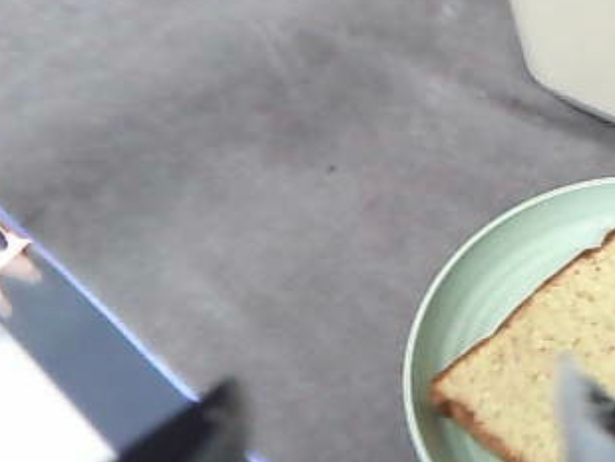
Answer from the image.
Q1. Report the depth value at point column 28, row 42. Answer in inches.
A1. 29.5

Q2. What distance separates point column 38, row 373 from the camera? Answer in inches.
A2. 20.7

Q3. Camera-to-point column 420, row 361 range? Answer in inches.
A3. 16.3

